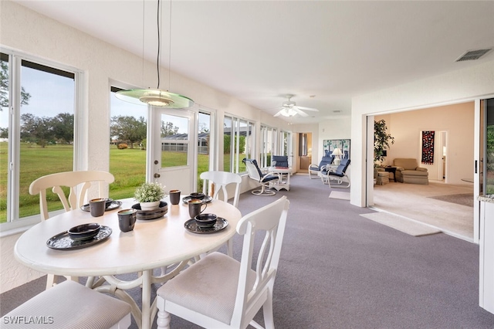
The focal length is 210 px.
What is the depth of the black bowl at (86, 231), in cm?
106.9
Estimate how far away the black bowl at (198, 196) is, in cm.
185.9
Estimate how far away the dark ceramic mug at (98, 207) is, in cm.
138.1
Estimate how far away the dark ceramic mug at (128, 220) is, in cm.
116.8
